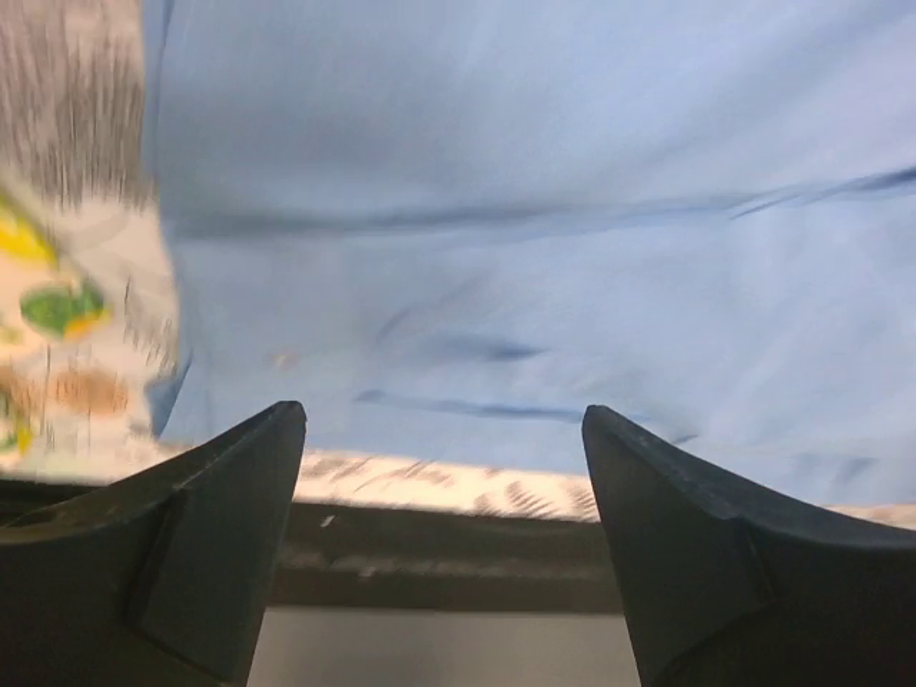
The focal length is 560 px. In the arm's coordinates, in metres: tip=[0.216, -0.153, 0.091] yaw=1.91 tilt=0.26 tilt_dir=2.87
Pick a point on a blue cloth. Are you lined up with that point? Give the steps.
Blue cloth: pixel (460, 222)
Spot straight below the gripper: (416, 282)
Error right in the image ≈ 0.016 m
Error up in the image ≈ 0.023 m
Image right, in the arm's axes = (cos(yaw), sin(yaw)) = (cos(1.91), sin(1.91)) = (-0.333, 0.943)
Image up, in the arm's axes = (-sin(yaw), cos(yaw)) = (-0.943, -0.333)
Move = error right · image right + error up · image up = 0.016 · (-0.333, 0.943) + 0.023 · (-0.943, -0.333) = (-0.027, 0.007) m
Target = tip + move = (0.216, -0.153) + (-0.027, 0.007) = (0.189, -0.146) m
Distance to move = √((-0.027)² + 0.007²) = 0.028 m
Lined up (within 0.02 m)? 0.028 ≥ 0.02, so no
